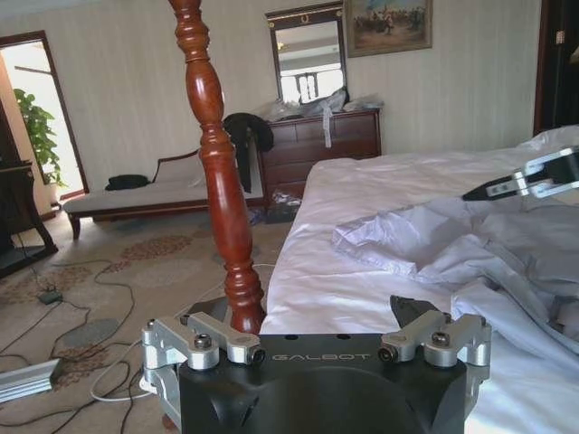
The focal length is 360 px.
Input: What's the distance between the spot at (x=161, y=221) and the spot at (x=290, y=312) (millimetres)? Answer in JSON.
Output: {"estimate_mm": 3613}
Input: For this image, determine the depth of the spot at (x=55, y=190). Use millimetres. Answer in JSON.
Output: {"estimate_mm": 5371}
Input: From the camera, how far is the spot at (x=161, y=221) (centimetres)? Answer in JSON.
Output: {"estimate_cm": 380.0}
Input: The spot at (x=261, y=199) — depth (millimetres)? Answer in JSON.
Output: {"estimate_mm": 3854}
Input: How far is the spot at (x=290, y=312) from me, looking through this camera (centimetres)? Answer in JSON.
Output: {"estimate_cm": 46.6}
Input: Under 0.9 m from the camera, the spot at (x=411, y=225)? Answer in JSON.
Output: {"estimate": true}
